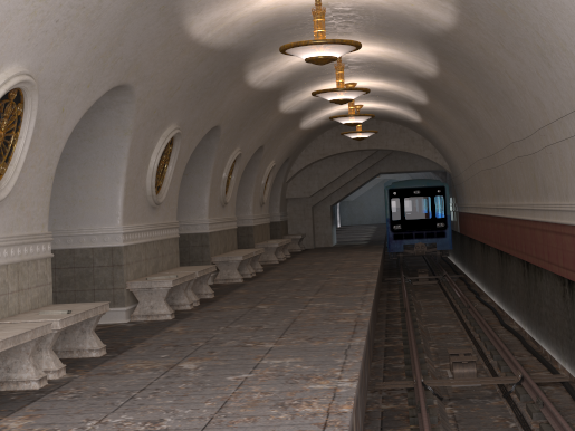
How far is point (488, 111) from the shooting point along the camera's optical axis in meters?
15.8

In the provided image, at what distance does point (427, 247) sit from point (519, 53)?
24.7 m

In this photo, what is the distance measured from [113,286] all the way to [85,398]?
533 cm

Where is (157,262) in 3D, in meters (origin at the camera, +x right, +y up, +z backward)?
(-1.89, -0.69, -14.71)

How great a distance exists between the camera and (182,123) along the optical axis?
14807 millimetres

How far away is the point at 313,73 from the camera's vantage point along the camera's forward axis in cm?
1897

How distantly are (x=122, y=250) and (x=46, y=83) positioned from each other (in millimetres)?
4094

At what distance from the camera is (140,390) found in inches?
308

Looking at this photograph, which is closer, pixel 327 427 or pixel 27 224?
pixel 327 427

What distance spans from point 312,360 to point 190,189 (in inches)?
408

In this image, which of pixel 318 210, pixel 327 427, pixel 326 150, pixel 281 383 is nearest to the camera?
pixel 327 427

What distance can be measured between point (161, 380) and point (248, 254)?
11376 millimetres

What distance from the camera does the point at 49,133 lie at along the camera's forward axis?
9.75 metres

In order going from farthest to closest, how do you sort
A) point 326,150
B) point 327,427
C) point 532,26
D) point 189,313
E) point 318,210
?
point 318,210 → point 326,150 → point 189,313 → point 532,26 → point 327,427

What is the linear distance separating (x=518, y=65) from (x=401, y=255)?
23.2m

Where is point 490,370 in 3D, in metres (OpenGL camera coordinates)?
(2.97, -2.25, -14.58)

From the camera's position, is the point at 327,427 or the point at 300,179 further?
the point at 300,179

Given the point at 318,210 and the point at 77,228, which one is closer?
the point at 77,228

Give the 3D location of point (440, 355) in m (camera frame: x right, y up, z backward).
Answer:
(2.47, -2.25, -16.06)

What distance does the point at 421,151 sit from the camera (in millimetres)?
30822

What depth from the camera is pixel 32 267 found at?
31.8 feet

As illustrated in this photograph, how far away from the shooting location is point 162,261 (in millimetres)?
14994

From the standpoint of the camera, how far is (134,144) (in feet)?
42.1
